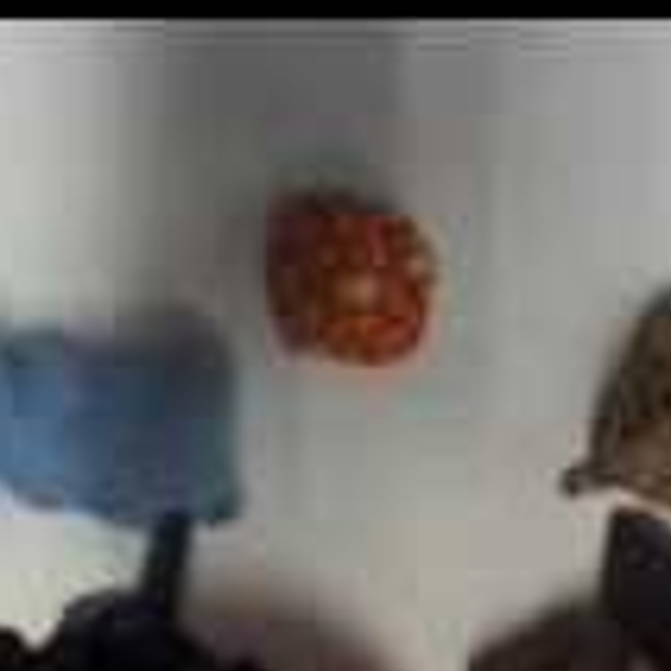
**Question:** Is point (224,465) nearer to the camera than point (528,186), or the other way round? Answer in a sentence.
**Answer:** Comparing point (528,186) and point (224,465), the smaller distance from the camera belongs to point (224,465).

**Question:** How far are point (579,243) and point (224,465) from each other? A rough figure will do. Answer in a sentence.
**Answer:** From point (579,243) to point (224,465) it is 7in.

**Question:** For this image, determine the depth of point (579,243). A rough figure will do. Answer in a sentence.
**Answer:** Relative to the camera, point (579,243) sits at a depth of 13in.

